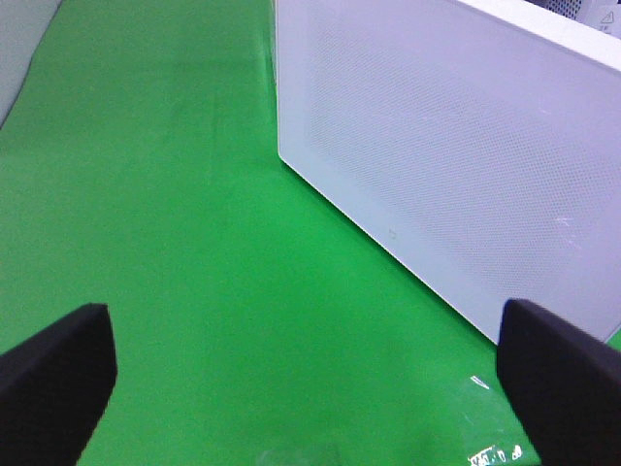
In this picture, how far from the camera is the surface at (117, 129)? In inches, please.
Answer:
Estimated at 23 in.
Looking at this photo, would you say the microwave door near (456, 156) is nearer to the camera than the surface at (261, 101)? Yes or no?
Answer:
Yes
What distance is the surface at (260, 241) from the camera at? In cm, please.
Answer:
It's roughly 48 cm from the lens.
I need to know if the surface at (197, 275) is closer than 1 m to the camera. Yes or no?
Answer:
Yes
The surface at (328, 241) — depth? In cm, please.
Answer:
I'd say 48 cm.
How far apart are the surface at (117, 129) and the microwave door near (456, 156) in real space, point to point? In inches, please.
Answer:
Somewhere around 17 in.
